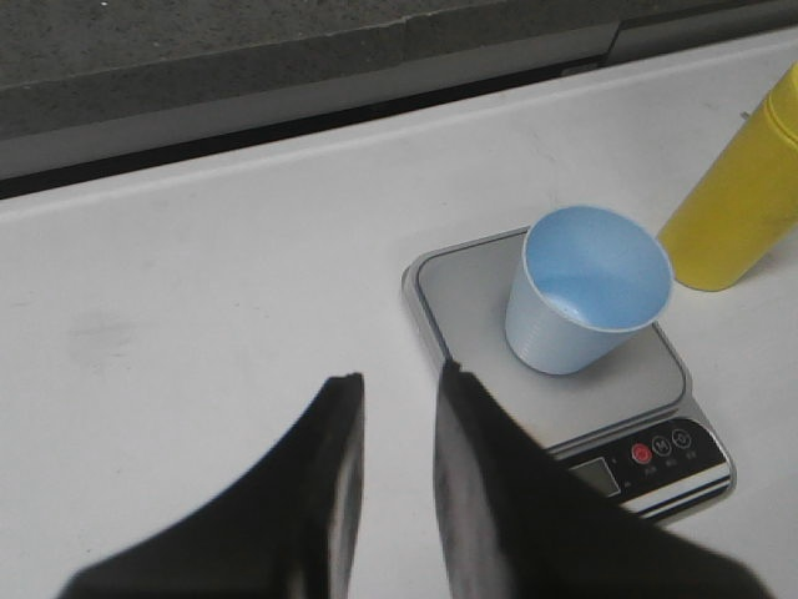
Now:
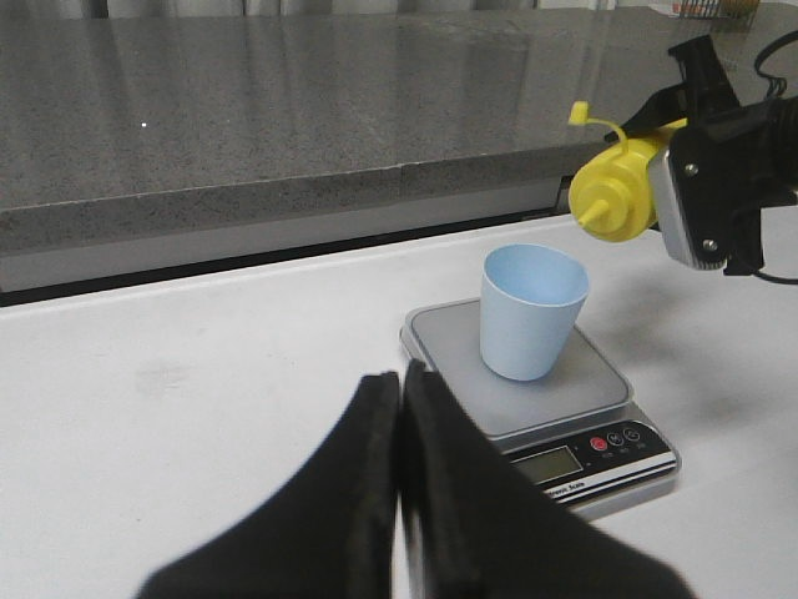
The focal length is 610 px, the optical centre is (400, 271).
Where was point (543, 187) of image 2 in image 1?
[595, 34]
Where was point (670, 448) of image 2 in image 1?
[725, 458]
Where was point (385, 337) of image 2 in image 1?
[382, 275]
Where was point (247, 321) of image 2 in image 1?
[204, 249]
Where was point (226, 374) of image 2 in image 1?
[180, 336]
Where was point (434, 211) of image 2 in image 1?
[449, 70]
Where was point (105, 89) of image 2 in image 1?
out of view
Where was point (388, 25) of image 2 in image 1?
out of view
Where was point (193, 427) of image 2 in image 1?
[143, 419]
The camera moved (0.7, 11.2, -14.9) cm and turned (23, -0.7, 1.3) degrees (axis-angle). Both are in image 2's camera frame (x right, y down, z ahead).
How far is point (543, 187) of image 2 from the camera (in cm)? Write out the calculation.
Match in image 1: (595, 34)
Lens distortion: small
With the camera's turn undone = (595, 34) rotated by (-23, 0.7, -1.3) degrees = (587, 285)
Disparity in y = 285 − 187 = 98 px
Pixels from centre = 285 − 271 = 14 px
Depth = (focal length × move down − pixels from centre × move ahead) ÷ disparity = (610 × 11.2 − 14 × (-14.9)) ÷ 98 = (6832 − (-208.6)) ÷ 98 = 7040.6 ÷ 98 = 71.8 cm
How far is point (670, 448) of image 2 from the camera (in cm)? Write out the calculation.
Match in image 1: (725, 458)
Lens distortion: small
With the camera's turn undone = (725, 458) rotated by (-23, 0.7, -1.3) degrees = (825, 776)
Disparity in y = 776 − 448 = 328 px
Pixels from centre = 776 − 271 = 505 px
Depth = (focal length × move down − pixels from centre × move ahead) ÷ disparity = (610 × 11.2 − 505 × (-14.9)) ÷ 328 = (6832 − (-7524.5)) ÷ 328 = 14356.5 ÷ 328 = 43.8 cm
